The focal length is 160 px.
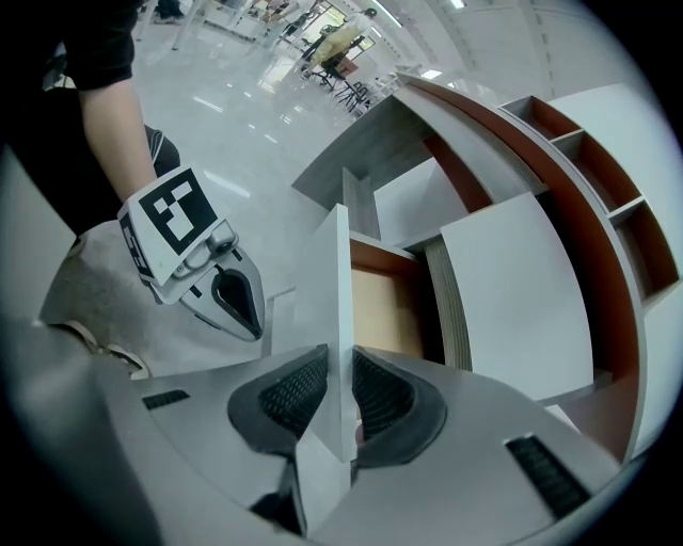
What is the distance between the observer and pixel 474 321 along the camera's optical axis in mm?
123

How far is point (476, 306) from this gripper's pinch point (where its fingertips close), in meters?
0.14

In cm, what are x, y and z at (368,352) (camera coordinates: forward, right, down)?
(9.8, 1.8, 5.5)

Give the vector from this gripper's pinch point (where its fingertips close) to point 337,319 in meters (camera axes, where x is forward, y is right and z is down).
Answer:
(0.006, 0.005, -0.017)

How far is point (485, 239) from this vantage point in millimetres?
134

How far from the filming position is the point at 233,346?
0.40 m

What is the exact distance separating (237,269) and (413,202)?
0.75 meters

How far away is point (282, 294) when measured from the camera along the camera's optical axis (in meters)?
0.46

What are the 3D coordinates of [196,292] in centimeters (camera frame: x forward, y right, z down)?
(12.6, -14.1, 2.3)

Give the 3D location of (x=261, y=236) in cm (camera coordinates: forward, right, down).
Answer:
(59.3, -31.3, -13.0)

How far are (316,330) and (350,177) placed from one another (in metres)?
0.74

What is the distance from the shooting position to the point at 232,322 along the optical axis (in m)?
0.15

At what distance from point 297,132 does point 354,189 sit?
811 mm

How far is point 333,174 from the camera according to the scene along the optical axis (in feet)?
2.36

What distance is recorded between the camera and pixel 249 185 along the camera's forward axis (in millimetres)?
610

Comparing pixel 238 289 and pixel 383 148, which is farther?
pixel 383 148

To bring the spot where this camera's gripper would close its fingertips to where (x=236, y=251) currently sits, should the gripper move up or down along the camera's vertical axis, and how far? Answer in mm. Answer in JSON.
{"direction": "up", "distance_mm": 74}

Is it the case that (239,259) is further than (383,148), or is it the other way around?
(383,148)

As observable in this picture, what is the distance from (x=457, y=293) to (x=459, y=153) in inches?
8.55

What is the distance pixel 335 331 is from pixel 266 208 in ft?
2.26

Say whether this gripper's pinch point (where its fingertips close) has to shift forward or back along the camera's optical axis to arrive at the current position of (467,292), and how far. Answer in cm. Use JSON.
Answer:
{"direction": "forward", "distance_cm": 2.9}

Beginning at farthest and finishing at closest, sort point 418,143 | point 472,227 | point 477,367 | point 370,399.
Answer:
point 418,143, point 472,227, point 477,367, point 370,399

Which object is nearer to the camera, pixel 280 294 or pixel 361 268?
pixel 361 268

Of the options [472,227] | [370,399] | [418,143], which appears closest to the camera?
[370,399]

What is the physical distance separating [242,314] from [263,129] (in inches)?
44.68

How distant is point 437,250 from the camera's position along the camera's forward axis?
19.5 centimetres

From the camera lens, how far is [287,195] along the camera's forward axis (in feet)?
2.44
